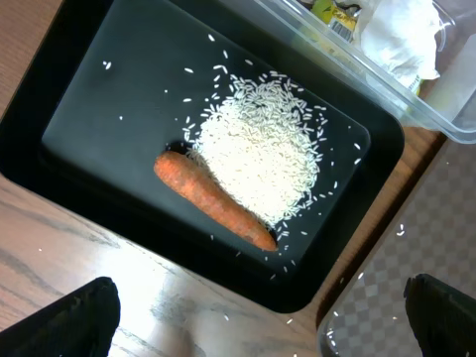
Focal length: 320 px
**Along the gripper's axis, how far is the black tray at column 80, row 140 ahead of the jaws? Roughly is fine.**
Close to 18 cm.

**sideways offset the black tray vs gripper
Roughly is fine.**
Best guess: 15 cm left.

